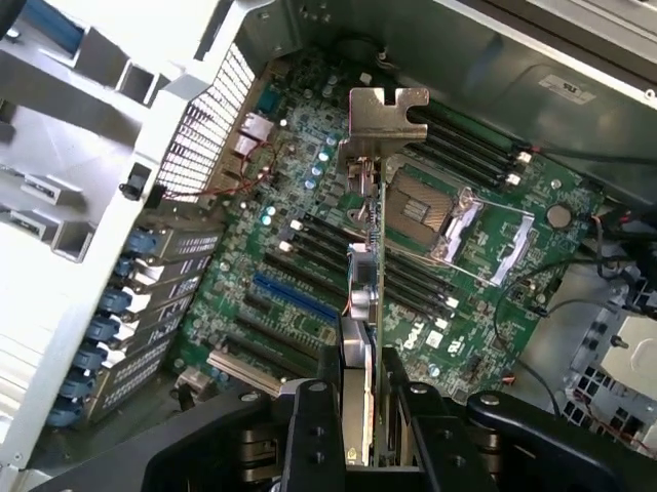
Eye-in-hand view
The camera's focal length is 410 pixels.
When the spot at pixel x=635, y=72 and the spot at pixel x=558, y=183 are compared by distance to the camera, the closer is the spot at pixel x=635, y=72.
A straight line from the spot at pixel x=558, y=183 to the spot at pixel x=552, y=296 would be 10.0cm long.
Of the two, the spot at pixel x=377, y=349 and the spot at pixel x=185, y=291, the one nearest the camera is the spot at pixel x=377, y=349.
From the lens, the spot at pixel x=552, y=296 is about 35.9cm away.
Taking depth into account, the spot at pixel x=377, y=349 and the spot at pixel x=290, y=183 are 24.1cm apart.
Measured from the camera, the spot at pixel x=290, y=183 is 35.8cm away.
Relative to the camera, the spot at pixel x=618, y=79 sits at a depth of 19.9cm.
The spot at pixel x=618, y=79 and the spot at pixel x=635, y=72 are 0.8cm apart.
